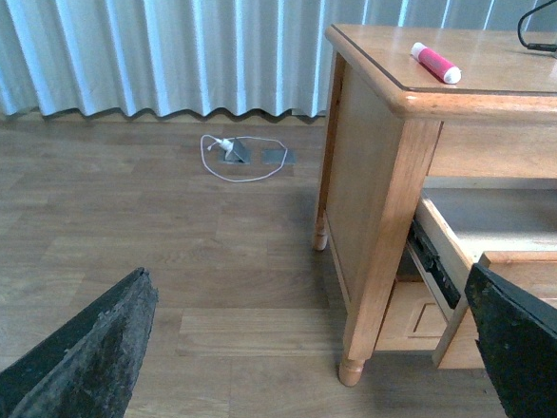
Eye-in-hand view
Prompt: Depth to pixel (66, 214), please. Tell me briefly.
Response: Close to 102 centimetres.

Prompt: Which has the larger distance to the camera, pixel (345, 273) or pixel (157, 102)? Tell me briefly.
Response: Pixel (157, 102), it's more distant.

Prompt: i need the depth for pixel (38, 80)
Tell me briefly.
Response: It's 144 centimetres away.

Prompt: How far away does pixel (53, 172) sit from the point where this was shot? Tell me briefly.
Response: Its depth is about 120 centimetres.

